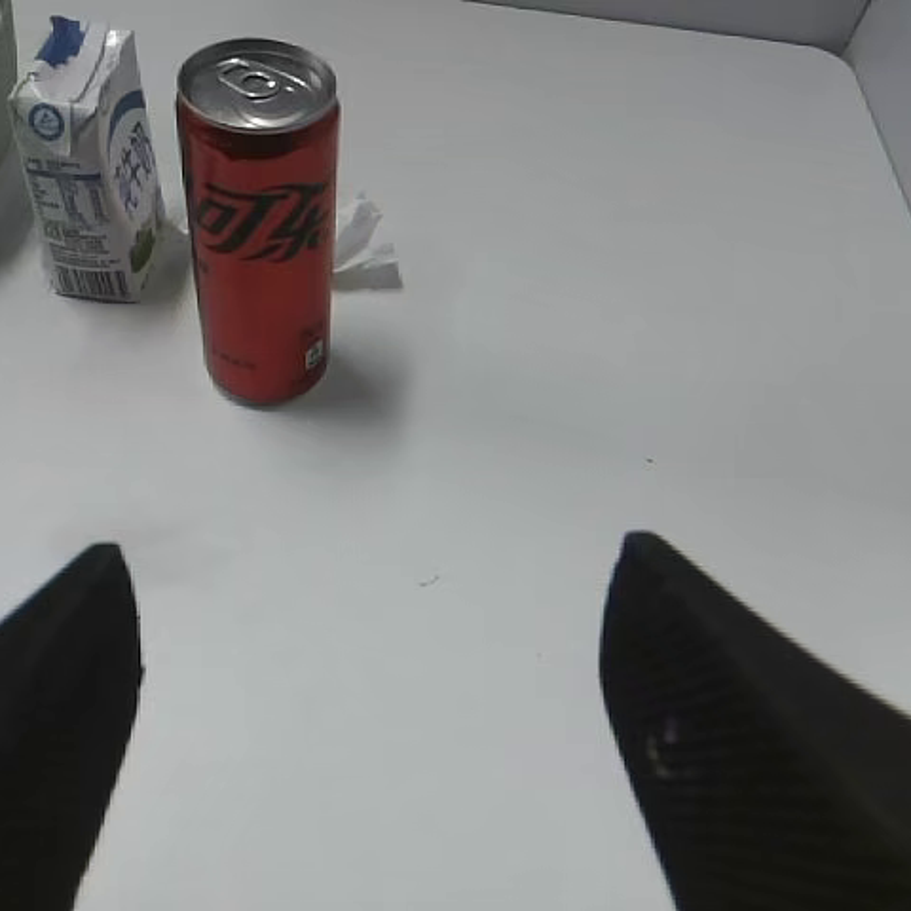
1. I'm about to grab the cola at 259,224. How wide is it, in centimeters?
5.4 cm.
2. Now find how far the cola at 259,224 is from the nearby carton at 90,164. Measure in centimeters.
9.5 cm.
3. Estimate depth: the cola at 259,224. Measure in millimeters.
329 mm.
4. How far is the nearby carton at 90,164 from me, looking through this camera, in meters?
0.377 m.
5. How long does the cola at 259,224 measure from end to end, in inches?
5.9 in.
